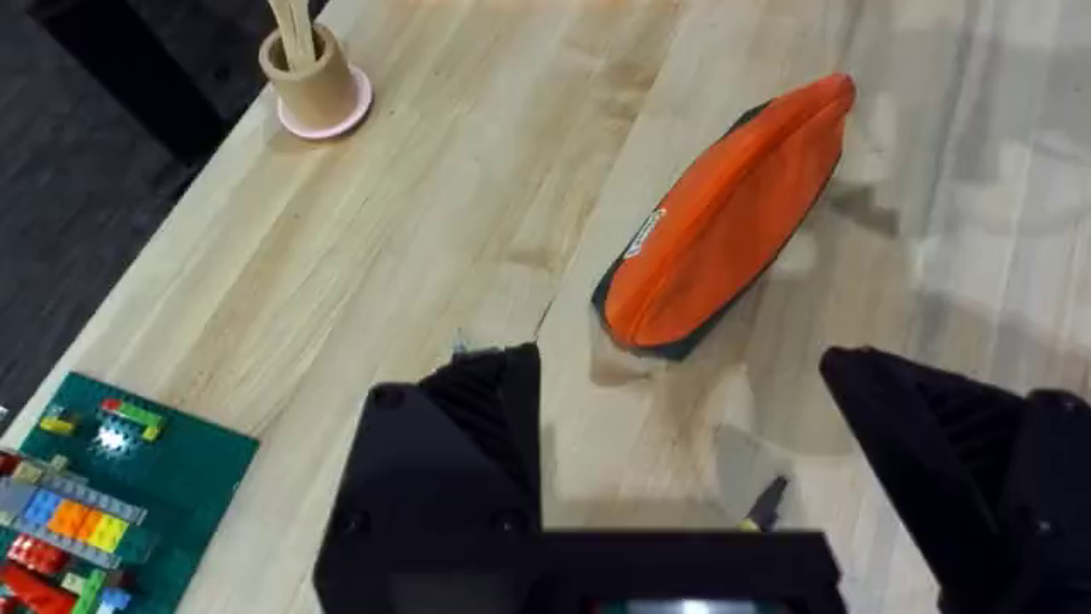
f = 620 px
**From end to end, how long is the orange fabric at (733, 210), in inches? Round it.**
9 in end to end.

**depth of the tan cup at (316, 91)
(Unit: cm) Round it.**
Maybe 47 cm.

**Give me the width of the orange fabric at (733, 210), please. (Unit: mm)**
82 mm or so.

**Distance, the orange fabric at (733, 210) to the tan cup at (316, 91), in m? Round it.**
My estimate is 0.32 m.

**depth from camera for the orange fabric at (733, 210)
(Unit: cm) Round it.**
I'd estimate 37 cm.

